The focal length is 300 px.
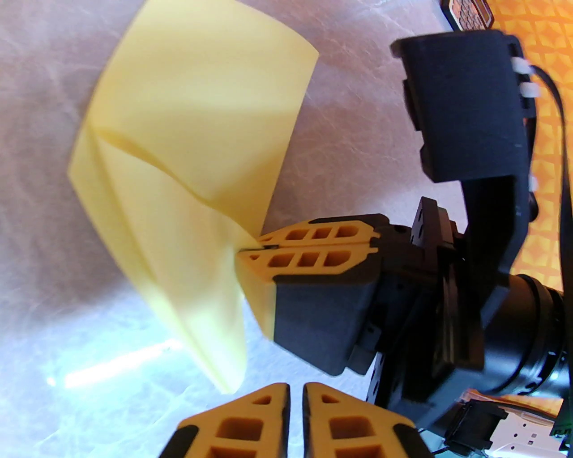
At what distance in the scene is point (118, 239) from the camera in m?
0.11

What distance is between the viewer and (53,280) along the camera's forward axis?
9.3 cm

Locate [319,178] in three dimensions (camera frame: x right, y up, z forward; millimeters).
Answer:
(19, 35, 172)

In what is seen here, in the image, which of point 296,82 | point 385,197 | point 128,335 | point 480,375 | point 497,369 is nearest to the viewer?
point 480,375

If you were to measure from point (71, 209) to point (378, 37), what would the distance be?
23.4 cm

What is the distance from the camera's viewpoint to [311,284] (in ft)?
0.34

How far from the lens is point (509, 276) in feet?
0.26

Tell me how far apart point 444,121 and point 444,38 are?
0.077ft

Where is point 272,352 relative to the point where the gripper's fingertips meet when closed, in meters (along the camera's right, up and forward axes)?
(-0.004, -0.023, 0.082)

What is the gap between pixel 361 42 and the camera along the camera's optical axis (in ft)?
0.58

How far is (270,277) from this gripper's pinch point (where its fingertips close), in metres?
0.04

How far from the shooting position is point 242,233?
0.464 ft

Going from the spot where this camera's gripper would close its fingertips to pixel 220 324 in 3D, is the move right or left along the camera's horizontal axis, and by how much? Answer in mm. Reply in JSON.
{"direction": "left", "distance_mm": 29}

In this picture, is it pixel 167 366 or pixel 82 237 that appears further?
pixel 167 366

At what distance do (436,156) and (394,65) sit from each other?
0.18 metres

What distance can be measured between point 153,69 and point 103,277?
92 millimetres

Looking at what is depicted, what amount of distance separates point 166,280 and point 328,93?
0.14m

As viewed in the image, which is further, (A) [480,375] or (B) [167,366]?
(B) [167,366]

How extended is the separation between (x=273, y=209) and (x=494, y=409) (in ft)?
1.33

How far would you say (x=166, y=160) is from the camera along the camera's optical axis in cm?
11.7

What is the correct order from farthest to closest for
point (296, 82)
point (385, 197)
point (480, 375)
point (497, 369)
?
1. point (385, 197)
2. point (296, 82)
3. point (497, 369)
4. point (480, 375)

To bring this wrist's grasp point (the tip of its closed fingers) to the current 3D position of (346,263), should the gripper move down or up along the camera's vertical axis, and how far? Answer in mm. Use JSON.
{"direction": "up", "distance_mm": 37}

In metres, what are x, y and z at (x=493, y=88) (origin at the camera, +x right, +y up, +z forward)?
(0.054, 0.040, 0.055)

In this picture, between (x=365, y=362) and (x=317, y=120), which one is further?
(x=317, y=120)

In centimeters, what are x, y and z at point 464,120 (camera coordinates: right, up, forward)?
(4.6, 3.1, 6.3)

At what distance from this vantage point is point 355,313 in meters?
0.10

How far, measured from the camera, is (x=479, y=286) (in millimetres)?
86
